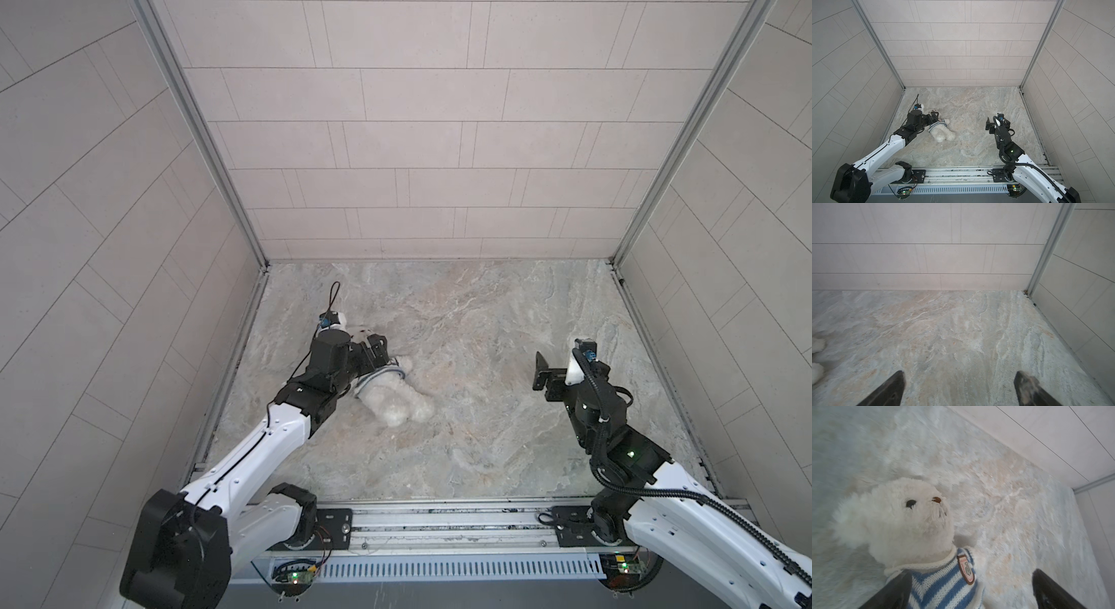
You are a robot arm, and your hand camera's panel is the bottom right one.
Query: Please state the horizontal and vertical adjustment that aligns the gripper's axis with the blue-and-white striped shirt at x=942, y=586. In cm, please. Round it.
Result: Left 3 centimeters, down 6 centimeters.
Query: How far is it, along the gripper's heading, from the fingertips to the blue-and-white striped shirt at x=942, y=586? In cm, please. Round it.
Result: 3 centimeters.
